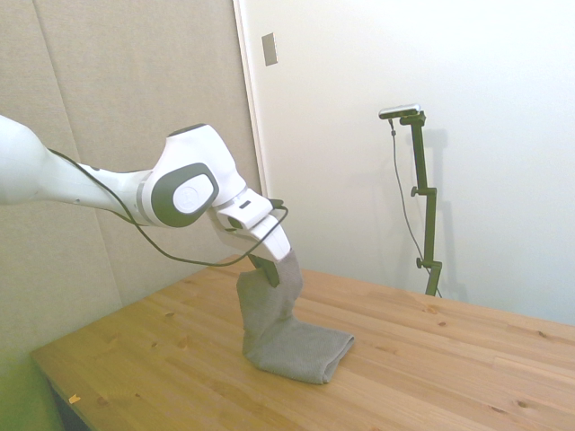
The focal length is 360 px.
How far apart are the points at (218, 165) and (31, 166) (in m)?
0.247
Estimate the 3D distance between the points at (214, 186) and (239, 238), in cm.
14.6
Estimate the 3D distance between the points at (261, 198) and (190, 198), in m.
0.125
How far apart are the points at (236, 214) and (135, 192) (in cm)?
15.8
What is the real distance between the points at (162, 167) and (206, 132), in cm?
8.9
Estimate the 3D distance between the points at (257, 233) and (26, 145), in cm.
32.1
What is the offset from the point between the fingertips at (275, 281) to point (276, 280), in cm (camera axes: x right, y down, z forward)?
0.2, -0.3, -0.9
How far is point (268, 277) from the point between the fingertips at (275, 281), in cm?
2.8
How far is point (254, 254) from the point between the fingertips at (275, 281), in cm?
8.4
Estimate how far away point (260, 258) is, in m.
0.673
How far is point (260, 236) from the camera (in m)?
0.579
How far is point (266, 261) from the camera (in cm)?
68.6
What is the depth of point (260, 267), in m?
0.702
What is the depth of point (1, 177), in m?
0.376
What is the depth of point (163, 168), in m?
0.527
